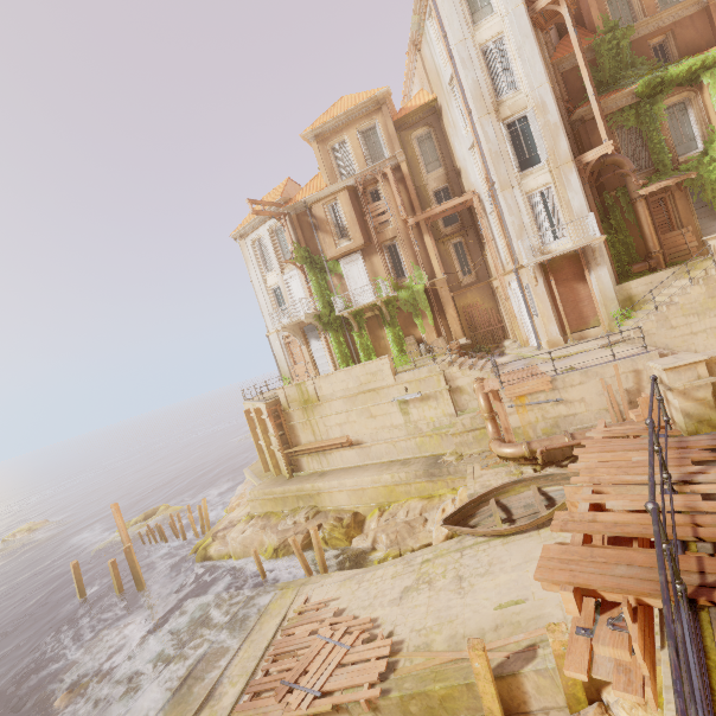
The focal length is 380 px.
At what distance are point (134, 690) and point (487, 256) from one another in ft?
90.7

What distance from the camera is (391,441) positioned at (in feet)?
69.2

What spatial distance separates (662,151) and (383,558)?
78.8ft

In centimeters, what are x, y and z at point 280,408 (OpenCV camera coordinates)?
(-503, 322, 2439)

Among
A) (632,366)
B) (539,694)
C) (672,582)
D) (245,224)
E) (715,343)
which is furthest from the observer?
(245,224)

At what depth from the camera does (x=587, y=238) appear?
60.4ft

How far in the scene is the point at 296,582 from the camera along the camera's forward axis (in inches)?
689

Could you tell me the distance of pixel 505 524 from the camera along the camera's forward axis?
14.0 m

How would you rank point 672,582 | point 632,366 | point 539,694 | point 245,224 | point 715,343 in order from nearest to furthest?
point 672,582 < point 539,694 < point 632,366 < point 715,343 < point 245,224

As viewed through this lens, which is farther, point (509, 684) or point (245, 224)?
point (245, 224)

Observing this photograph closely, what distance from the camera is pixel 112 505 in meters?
22.9

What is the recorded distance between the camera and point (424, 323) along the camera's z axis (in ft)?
82.1

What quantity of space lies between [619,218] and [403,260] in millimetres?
11819

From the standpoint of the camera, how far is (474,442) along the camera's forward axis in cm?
1861

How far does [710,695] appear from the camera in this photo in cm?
272

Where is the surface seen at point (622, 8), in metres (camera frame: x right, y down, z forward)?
(14.77, -19.51, 21.19)

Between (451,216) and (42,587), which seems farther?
(42,587)

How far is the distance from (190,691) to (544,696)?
11.9 metres

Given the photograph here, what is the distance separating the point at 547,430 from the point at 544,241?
10.1 metres

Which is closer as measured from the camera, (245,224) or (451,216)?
(451,216)

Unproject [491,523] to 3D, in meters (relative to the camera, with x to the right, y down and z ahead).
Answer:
(4.95, 6.14, 14.34)

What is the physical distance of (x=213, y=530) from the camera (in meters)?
26.5

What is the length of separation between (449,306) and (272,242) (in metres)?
14.0
